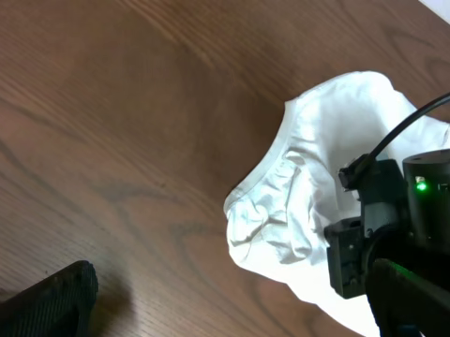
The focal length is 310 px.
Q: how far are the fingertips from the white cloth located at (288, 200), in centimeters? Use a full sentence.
Right now, the white cloth located at (288, 200) is 31.5 centimeters from the gripper tips.
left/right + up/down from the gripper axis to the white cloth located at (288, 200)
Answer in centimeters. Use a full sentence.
Aligning the claw with the white cloth located at (288, 200) in the end effector's frame takes 7.2 centimeters right and 14.2 centimeters down.
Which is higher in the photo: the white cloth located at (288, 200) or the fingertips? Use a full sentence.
The white cloth located at (288, 200) is higher in the photo.
